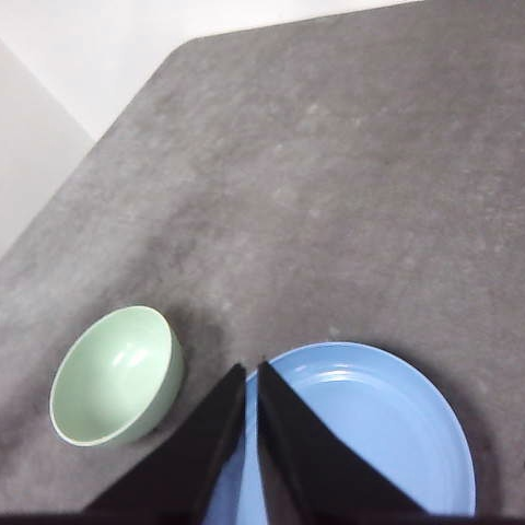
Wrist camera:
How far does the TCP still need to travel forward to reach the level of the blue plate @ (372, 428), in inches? 7.5
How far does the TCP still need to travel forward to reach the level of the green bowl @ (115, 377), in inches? 12.9
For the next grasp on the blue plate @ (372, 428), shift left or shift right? right
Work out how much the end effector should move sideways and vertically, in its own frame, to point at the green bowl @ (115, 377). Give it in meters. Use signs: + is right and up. -0.138, -0.224
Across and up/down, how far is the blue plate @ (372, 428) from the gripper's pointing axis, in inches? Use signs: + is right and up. 3.5, -6.9
